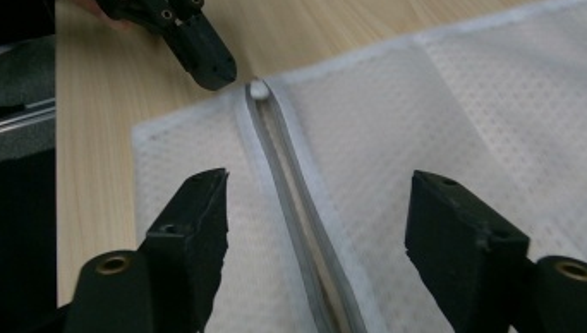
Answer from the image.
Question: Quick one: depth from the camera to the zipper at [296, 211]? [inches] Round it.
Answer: 8 inches

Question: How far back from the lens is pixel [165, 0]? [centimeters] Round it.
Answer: 19 centimeters

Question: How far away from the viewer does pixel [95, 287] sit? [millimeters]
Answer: 60 millimeters

